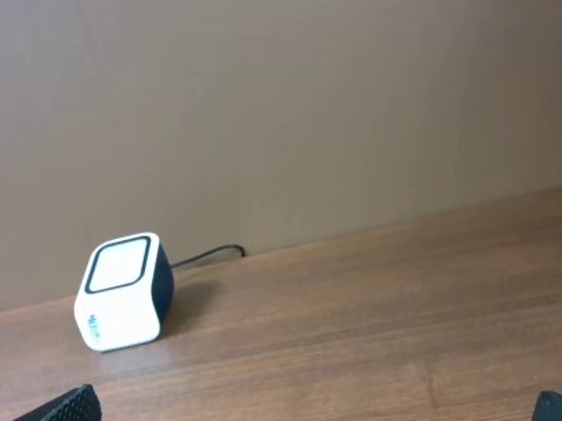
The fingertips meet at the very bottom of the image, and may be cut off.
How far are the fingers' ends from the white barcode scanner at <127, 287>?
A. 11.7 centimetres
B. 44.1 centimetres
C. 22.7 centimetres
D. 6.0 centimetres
B. 44.1 centimetres
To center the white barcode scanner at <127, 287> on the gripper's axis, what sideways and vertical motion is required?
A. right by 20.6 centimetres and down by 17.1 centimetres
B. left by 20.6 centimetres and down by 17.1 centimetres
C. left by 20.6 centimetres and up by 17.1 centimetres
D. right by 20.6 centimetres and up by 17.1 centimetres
B. left by 20.6 centimetres and down by 17.1 centimetres
